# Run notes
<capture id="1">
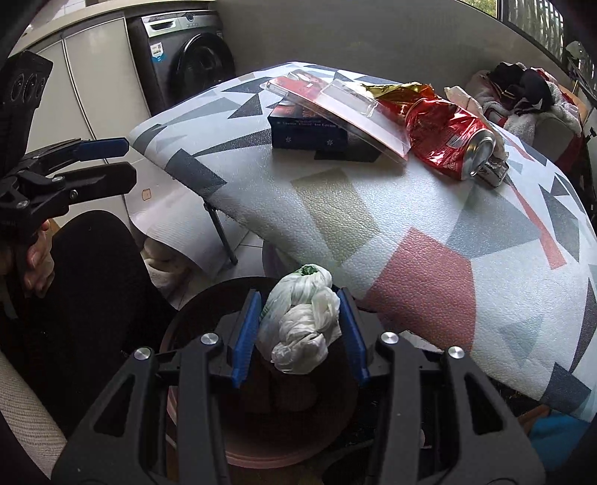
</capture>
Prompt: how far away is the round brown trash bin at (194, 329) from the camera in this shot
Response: Approximately 295 millimeters.

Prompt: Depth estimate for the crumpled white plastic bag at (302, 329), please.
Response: Approximately 98 millimeters.

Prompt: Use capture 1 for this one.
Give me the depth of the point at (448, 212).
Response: The camera is 166 millimeters from the point at (448, 212).

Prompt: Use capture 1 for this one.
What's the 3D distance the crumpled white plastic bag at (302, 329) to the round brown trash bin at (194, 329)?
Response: My estimate is 267 millimeters.

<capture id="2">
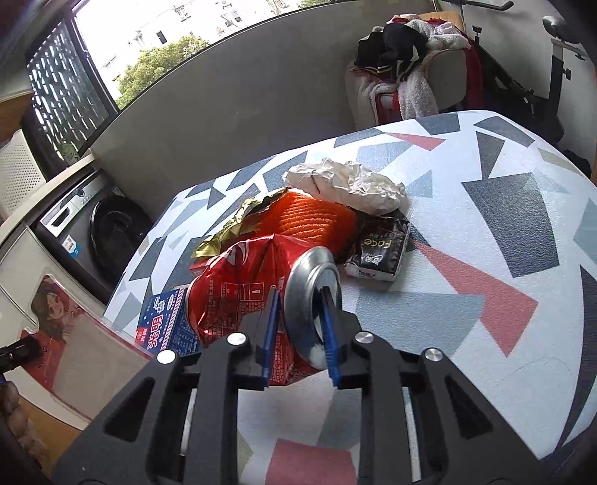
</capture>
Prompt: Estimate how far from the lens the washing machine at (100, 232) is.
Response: Close to 727 millimeters.

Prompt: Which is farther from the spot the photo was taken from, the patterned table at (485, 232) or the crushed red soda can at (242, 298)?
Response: Probably the patterned table.

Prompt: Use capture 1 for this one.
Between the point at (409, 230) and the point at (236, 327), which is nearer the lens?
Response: The point at (236, 327) sits closer.

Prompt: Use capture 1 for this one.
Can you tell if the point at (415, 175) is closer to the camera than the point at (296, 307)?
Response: No.

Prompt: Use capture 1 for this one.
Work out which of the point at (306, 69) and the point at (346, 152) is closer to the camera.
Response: It looks like the point at (346, 152) is nearer.

